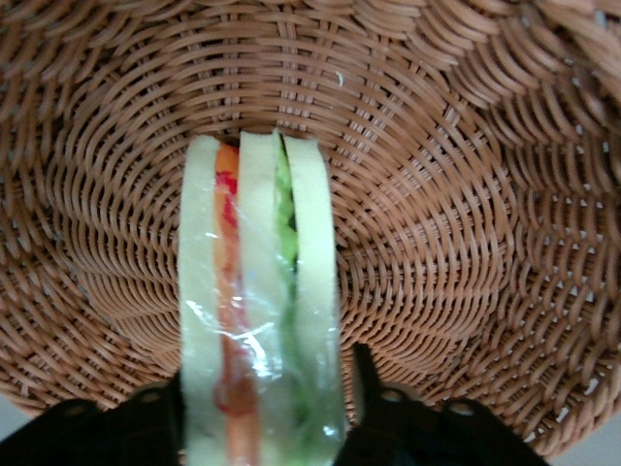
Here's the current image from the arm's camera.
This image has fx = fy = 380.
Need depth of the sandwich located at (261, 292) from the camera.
Somewhere near 0.119 metres.
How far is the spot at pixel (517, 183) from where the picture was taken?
The depth is 0.145 metres.
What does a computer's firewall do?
Filters network traffic
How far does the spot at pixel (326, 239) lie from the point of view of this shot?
The camera is 0.125 metres from the spot at pixel (326, 239).
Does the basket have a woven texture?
Yes, the basket has a woven texture.
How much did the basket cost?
I can't tell the basket's price from the photo.
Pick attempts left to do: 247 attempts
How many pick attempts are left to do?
There are 247 attempts left to do.
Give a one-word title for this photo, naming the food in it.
Sandwich
